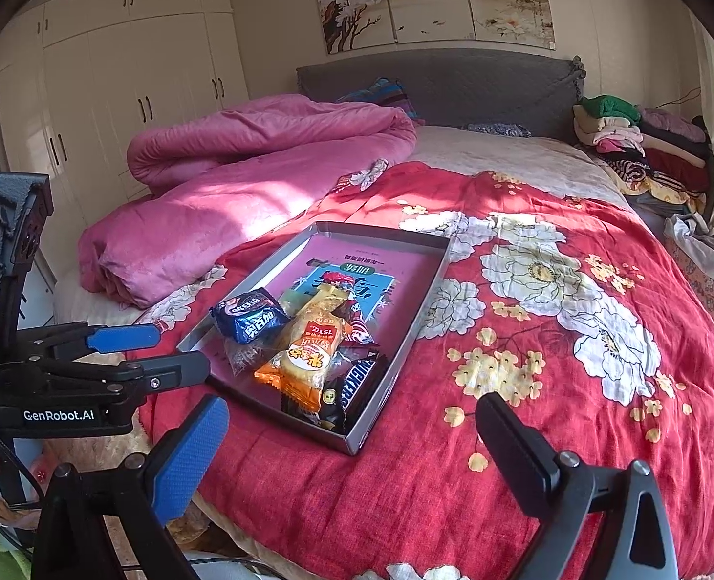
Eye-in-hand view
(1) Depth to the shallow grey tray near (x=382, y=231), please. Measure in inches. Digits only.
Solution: 17.5
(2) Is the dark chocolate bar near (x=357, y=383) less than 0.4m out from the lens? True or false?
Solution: True
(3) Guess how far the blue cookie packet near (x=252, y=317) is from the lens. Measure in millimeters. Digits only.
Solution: 267
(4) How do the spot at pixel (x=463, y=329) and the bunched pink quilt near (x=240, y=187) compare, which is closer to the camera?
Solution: spot at pixel (x=463, y=329)
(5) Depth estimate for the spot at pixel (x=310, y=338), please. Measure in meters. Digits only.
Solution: 0.230
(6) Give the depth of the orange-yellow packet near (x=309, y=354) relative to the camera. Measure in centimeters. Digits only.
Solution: 21.4
